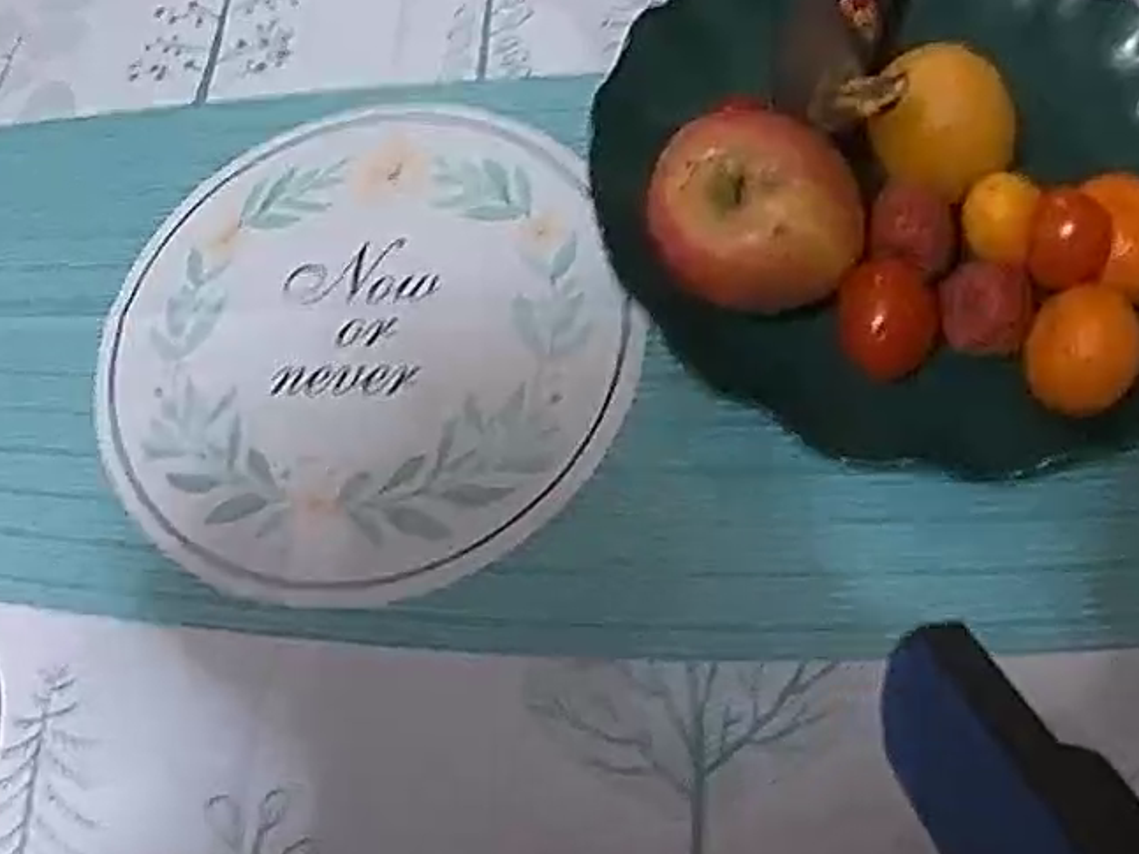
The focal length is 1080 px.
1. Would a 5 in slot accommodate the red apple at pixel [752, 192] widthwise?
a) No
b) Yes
b) Yes
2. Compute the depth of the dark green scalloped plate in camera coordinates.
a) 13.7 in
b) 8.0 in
a) 13.7 in
